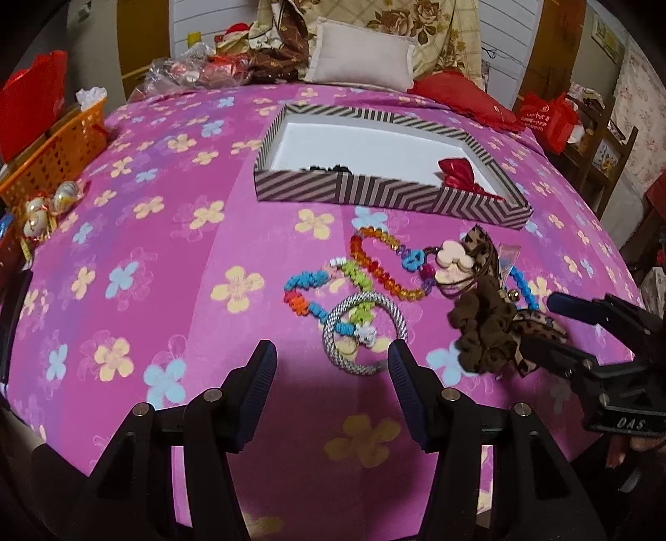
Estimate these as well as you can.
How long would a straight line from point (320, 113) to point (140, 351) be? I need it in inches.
15.8 in.
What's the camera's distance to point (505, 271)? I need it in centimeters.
18.5 cm.
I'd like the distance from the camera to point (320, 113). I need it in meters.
0.352 m.
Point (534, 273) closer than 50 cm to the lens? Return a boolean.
True
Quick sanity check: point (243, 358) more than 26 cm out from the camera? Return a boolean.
False
